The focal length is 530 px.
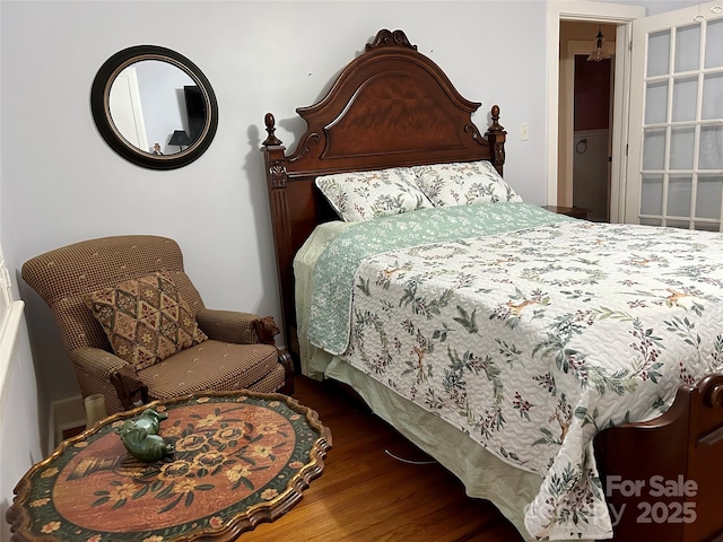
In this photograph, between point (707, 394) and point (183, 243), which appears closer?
point (707, 394)

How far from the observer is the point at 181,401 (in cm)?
143

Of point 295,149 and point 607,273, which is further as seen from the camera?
point 295,149

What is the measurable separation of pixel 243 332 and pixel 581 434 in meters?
1.48

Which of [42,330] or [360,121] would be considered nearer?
[42,330]

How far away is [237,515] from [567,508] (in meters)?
0.75

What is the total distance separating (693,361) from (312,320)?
1591mm

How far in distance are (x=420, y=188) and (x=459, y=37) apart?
1079 millimetres

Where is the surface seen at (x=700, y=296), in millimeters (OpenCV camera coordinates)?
(924, 69, 1433)

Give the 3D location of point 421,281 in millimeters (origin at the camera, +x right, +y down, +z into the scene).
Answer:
(214, 38, 1862)

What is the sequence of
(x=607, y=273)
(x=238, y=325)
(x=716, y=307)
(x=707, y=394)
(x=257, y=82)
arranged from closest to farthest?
(x=707, y=394) → (x=716, y=307) → (x=607, y=273) → (x=238, y=325) → (x=257, y=82)

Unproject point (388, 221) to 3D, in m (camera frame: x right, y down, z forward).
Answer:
(0.13, -0.24, 2.52)

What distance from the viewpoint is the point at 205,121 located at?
2.62 meters

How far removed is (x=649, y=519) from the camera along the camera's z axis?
1.28 metres

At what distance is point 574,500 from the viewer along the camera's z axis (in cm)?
121

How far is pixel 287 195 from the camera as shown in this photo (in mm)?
2768

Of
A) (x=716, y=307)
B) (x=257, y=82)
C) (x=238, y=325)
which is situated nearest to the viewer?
(x=716, y=307)

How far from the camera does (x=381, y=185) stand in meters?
2.78

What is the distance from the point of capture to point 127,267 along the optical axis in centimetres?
231

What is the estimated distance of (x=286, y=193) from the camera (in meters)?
2.75

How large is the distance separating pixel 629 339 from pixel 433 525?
0.89 m

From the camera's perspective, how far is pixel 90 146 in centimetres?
240

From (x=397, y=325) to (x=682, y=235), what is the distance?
4.33 ft
